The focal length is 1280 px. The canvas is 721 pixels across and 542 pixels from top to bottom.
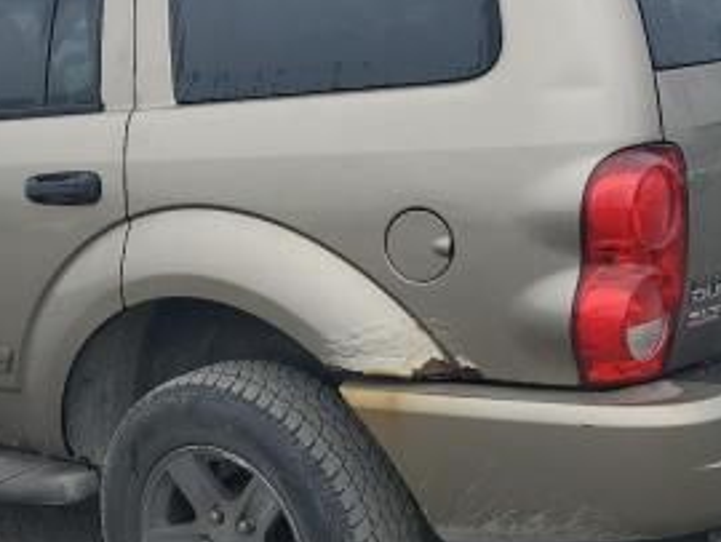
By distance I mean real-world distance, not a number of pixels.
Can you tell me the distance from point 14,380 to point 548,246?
1.49m

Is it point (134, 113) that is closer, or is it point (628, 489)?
point (628, 489)

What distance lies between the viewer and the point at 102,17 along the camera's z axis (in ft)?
10.1

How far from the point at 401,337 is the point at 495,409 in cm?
23

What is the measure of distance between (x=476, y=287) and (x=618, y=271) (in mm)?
264

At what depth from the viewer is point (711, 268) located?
259 cm

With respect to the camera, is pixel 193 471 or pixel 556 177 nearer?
pixel 556 177

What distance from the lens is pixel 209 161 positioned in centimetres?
281

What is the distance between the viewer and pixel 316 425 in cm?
271

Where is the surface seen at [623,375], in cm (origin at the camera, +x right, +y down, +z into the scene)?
(49, 20, 248)

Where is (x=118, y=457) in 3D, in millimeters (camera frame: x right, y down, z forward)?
(-566, 440, 2952)

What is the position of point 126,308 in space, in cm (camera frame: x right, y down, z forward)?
(-55, 9, 295)

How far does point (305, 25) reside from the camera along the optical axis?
2.80 m

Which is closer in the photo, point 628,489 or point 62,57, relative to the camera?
point 628,489

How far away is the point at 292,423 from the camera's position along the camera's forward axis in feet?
8.85

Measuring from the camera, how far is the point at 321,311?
2653 mm

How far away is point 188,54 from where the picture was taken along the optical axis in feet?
9.63

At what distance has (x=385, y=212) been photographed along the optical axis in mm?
2602

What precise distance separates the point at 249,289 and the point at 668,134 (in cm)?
89

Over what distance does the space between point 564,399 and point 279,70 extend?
0.94m

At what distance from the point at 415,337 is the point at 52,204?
39.2 inches
